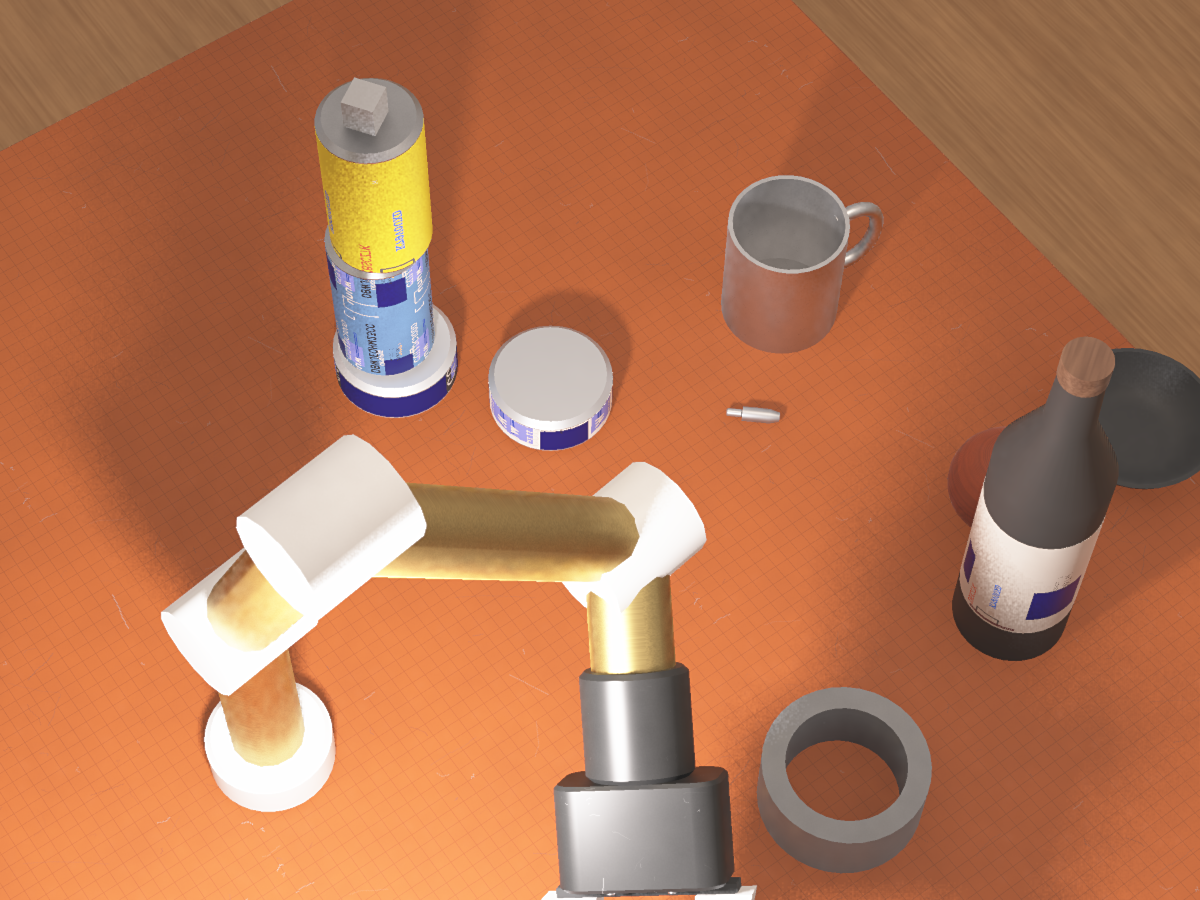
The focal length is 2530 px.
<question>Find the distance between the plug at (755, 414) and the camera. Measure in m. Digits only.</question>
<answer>1.7</answer>
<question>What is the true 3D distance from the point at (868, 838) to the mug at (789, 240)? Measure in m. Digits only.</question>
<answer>0.5</answer>
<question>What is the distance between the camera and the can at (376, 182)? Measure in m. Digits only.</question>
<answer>1.5</answer>
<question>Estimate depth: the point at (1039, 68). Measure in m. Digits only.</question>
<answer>2.9</answer>
